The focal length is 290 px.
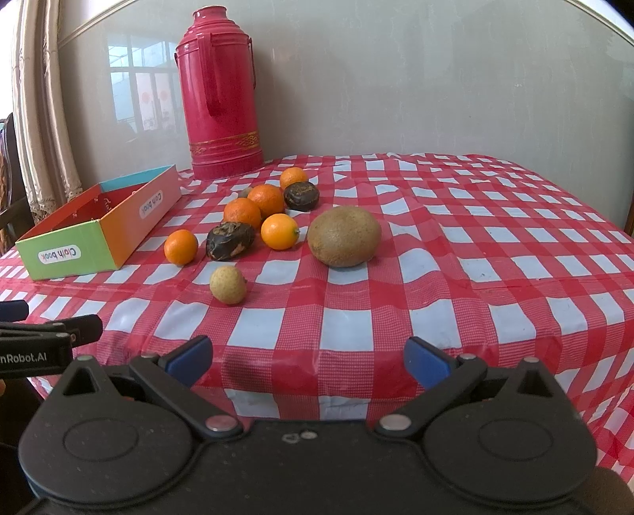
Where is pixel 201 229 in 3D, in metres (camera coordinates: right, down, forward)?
(-0.127, -0.046, 0.326)

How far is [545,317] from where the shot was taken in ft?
0.487

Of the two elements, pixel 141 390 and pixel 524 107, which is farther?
pixel 524 107

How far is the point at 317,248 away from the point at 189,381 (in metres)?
0.141

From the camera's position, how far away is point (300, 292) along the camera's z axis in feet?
0.663

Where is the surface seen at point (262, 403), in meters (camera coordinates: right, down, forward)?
(-0.027, 0.078, 0.157)

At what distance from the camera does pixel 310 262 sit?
23.6 cm

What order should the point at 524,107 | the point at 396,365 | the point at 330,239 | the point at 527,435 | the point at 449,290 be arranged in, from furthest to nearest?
the point at 524,107
the point at 330,239
the point at 449,290
the point at 396,365
the point at 527,435

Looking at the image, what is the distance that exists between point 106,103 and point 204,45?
0.452m

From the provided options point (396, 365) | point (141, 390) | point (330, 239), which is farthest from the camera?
point (330, 239)

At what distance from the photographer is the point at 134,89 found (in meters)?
0.557

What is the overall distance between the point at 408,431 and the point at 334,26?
69.2 centimetres

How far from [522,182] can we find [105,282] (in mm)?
626

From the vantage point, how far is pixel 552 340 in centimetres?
13.7

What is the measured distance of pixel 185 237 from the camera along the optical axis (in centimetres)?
24.7

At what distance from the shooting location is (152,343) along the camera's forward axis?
0.171 m

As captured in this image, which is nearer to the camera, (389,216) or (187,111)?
(389,216)

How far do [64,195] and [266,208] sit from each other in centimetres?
77.4

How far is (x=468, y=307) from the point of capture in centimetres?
16.4

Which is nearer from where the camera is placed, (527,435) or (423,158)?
(527,435)

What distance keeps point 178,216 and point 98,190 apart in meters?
0.212

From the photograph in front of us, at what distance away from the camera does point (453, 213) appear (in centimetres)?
30.4

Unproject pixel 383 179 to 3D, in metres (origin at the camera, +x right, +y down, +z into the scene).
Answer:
(0.111, -0.136, 0.423)
